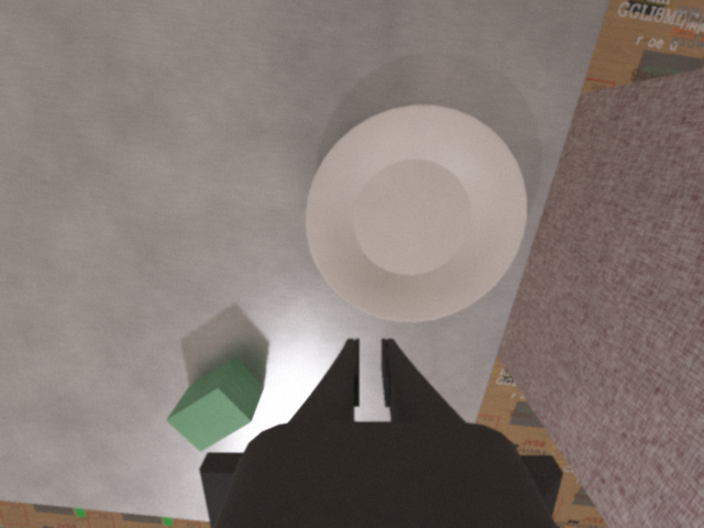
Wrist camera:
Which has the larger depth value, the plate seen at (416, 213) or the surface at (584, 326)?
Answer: surface at (584, 326)
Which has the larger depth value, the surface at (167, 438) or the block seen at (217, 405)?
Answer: surface at (167, 438)
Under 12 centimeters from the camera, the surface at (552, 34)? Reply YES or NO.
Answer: NO.
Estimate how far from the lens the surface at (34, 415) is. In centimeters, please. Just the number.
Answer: 35.9
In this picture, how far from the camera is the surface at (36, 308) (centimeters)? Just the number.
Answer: 31.7
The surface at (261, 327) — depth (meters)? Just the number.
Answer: 0.321
